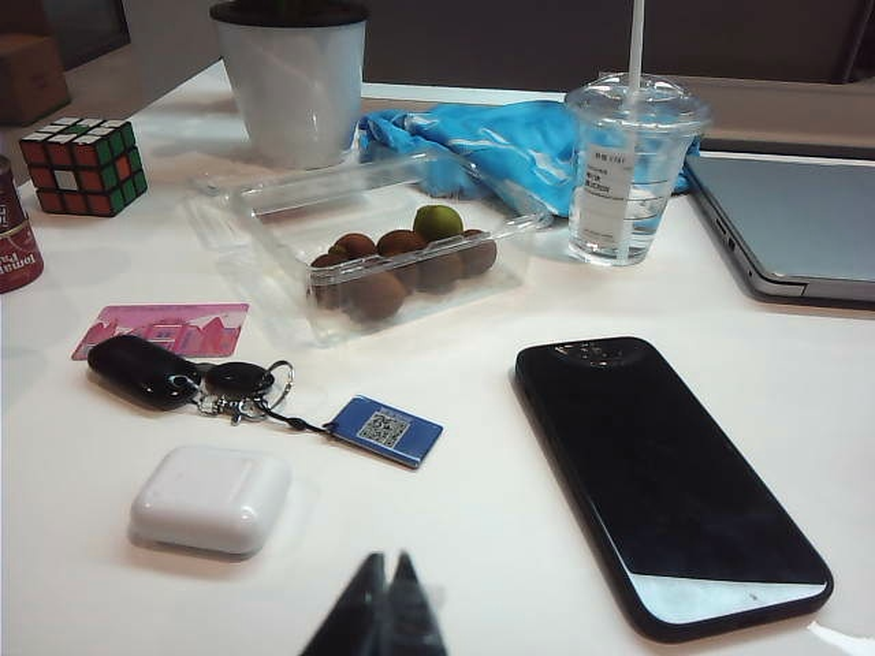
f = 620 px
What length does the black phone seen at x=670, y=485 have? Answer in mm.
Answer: 163
